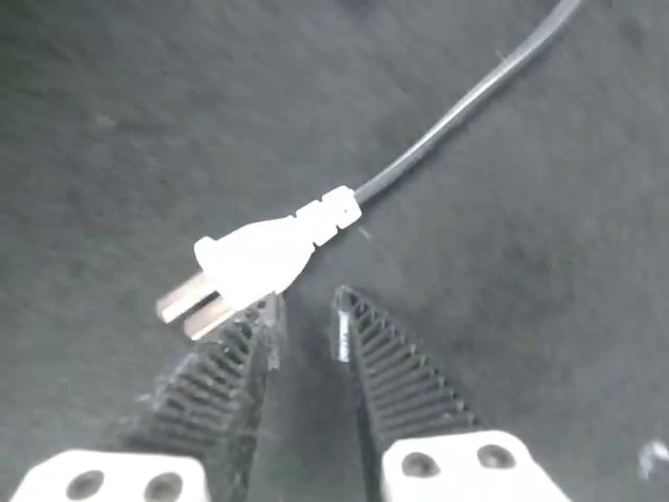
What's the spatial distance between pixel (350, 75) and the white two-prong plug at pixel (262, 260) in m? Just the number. 0.051
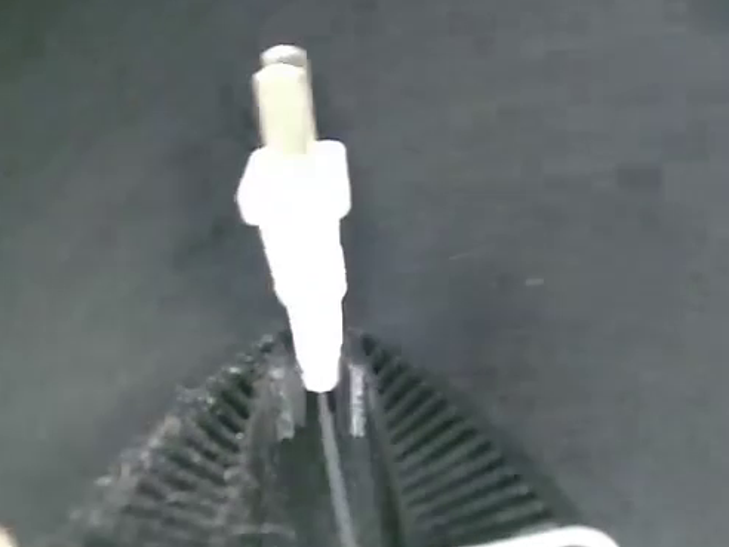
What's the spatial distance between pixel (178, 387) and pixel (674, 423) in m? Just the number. 0.108
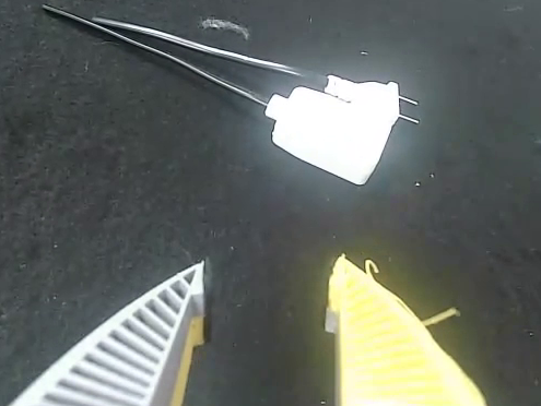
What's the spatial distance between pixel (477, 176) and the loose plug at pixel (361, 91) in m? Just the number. 0.071
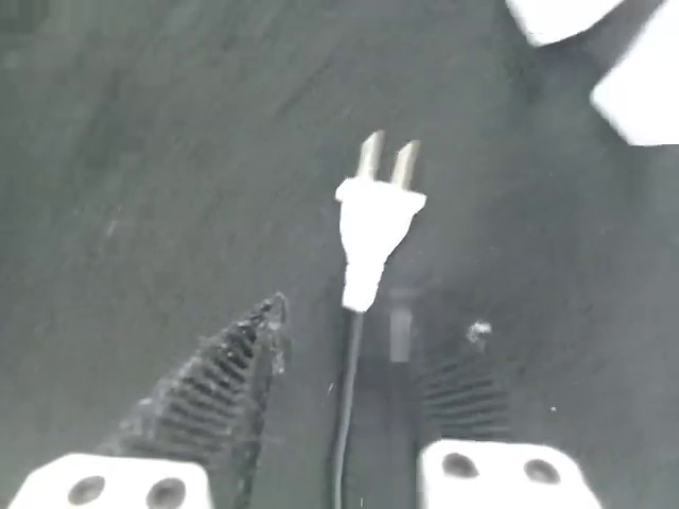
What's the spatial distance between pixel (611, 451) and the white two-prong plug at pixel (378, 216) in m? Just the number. 0.139
